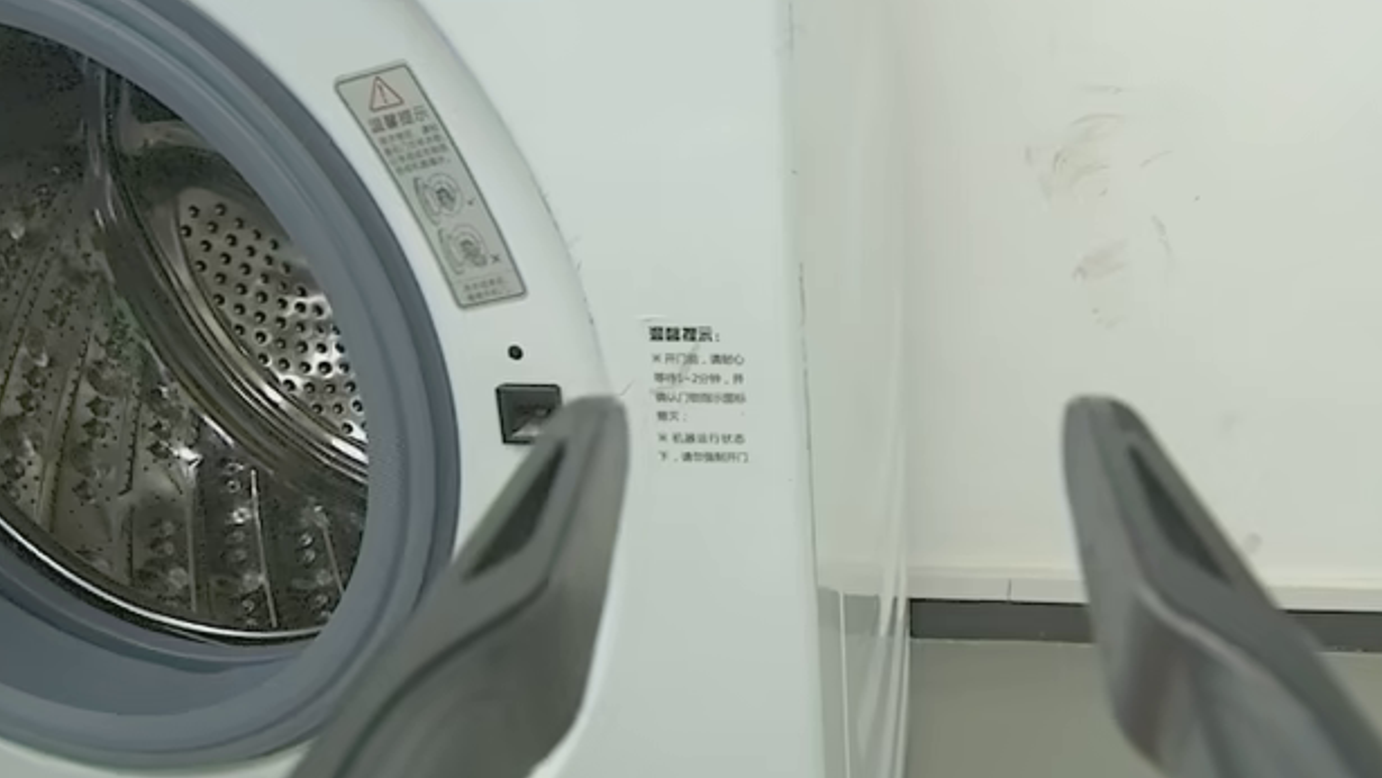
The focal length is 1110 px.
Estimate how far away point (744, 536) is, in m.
0.37
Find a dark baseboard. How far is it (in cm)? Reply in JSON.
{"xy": [951, 619], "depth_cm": 108.6}
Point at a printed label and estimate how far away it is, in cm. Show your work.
Location: (380, 95)
Edge pixels: (372, 73), (499, 300)
Apparent size = √((499 - 372)² + (300 - 73)²) = 260 px
Real size ≈ 8.2 cm
Distance from the camera = focal length · real size / apparent size = 1110 · 8.2 / 260 = 35.0 cm
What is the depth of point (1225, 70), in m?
0.89
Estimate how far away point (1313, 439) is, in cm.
97.0
